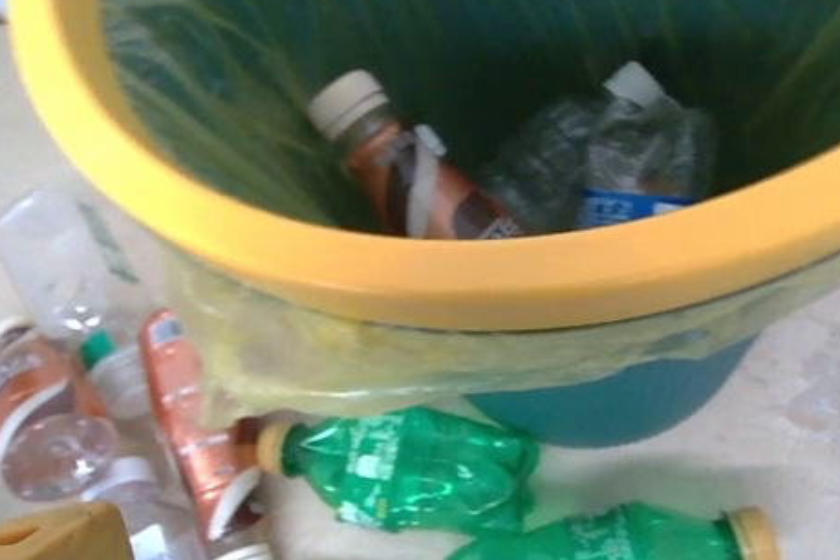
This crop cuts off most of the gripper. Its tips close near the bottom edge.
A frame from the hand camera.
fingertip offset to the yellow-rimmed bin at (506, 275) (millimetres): 3 to the right, 16 up and 45 forward
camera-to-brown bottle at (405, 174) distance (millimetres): 306
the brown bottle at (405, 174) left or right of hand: left
